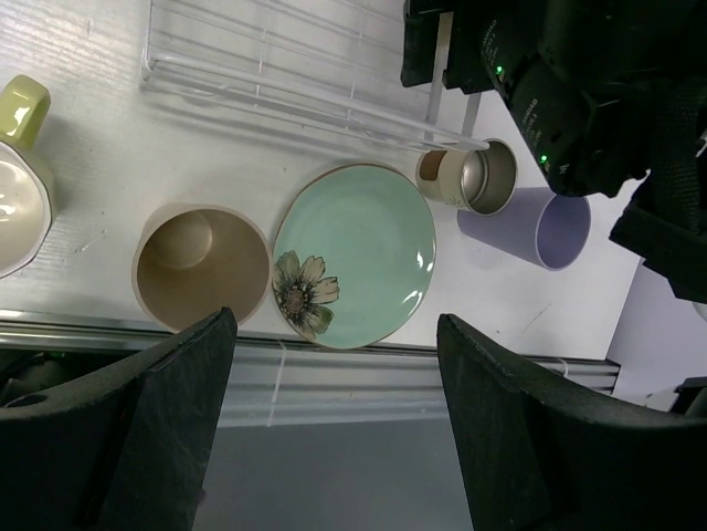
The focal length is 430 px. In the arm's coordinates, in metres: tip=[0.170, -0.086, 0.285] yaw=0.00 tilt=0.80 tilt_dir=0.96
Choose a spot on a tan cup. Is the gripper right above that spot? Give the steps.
Tan cup: at (202, 260)
Spot straight below the gripper: (188, 219)
Offset right in the image ≈ 0.009 m
Offset up in the image ≈ -0.038 m
Image right, in the arm's axes = (cos(yaw), sin(yaw)) = (cos(0.00), sin(0.00)) = (1.000, 0.000)
Image up, in the arm's axes = (-sin(yaw), cos(yaw)) = (0.000, 1.000)
Move = offset right · image right + offset up · image up = 0.009 · (1.000, 0.000) + (-0.038) · (0.000, 1.000) = (0.009, -0.038) m
New position = tip + move = (0.170, -0.086) + (0.009, -0.038) = (0.179, -0.124) m
Length of the move = √(0.009² + (-0.038)²) = 0.039 m
Lined up (within 0.02 m)? 0.039 ≥ 0.02, so no
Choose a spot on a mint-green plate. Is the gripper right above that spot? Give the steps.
Mint-green plate: at (355, 246)
Spot straight below the gripper: (188, 219)
Offset right in the image ≈ 0.166 m
Offset up in the image ≈ -0.038 m
Image right, in the arm's axes = (cos(yaw), sin(yaw)) = (cos(0.00), sin(0.00)) = (1.000, 0.000)
Image up, in the arm's axes = (-sin(yaw), cos(yaw)) = (0.000, 1.000)
Move = offset right · image right + offset up · image up = 0.166 · (1.000, 0.000) + (-0.038) · (0.000, 1.000) = (0.166, -0.038) m
New position = tip + move = (0.170, -0.086) + (0.166, -0.038) = (0.336, -0.124) m
Length of the move = √(0.166² + (-0.038)²) = 0.170 m
Lined up (within 0.02 m)? 0.170 ≥ 0.02, so no
